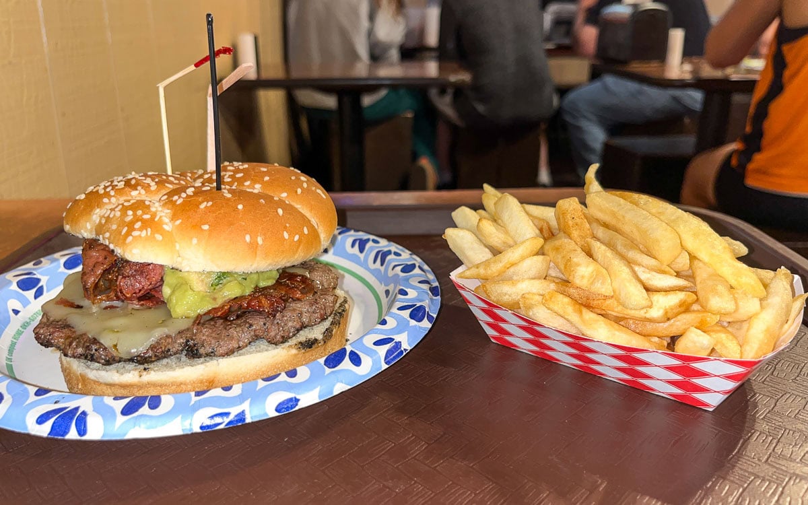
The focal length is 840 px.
depth reading for the top bun at <207, 217> (inches) = 14
real distance the black plastic skewer at <215, 99> to the top bun at <207, 217> (inches) = 2
estimated 3D distance, the beef patty at <223, 324> to the melted white cheese at <114, 319> (inches) = 2
sensor-to-point <99, 259> distance (inches) = 15
real distance point <22, 279> to the bottom bun at <209, 367> (inches) = 5
range point <40, 273> to the hamburger at <196, 282> (inches) = 4
the bottom bun at <209, 367> depth value (inches) = 14
the beef patty at <223, 324> depth value (inches) = 14
